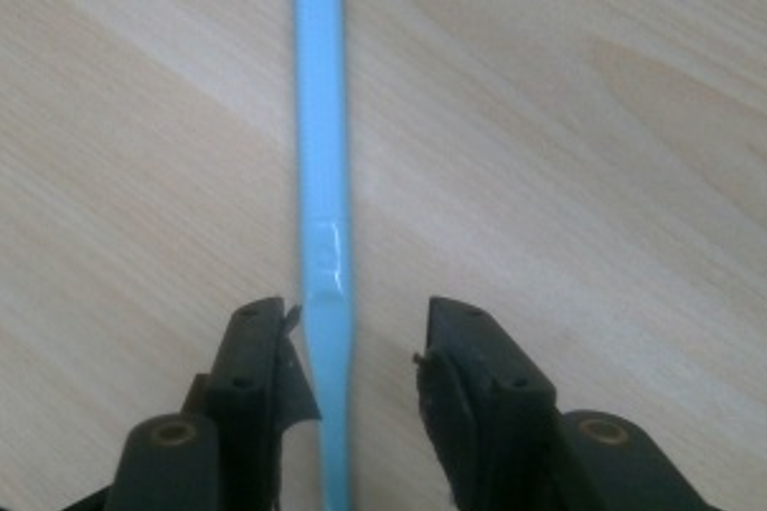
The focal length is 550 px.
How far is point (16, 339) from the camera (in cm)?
14.7
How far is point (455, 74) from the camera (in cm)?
14.3
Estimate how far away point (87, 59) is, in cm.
15.4
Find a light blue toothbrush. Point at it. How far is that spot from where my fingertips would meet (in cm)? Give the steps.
Where the fingertips would meet: at (350, 337), depth ≈ 11.2 cm
Light blue toothbrush: at (323, 268), depth ≈ 13.8 cm
Forward = object depth - fingertip depth = 13.8 - 11.2 = 2.6 cm
Right of the fingertips ≈ -0.4 cm
Down from the fingertips ≈ -1.6 cm
Total distance = √(forward² + right² + down²) = √(2.6² + (-0.4)² + (-1.6)²) = 3.1 cm
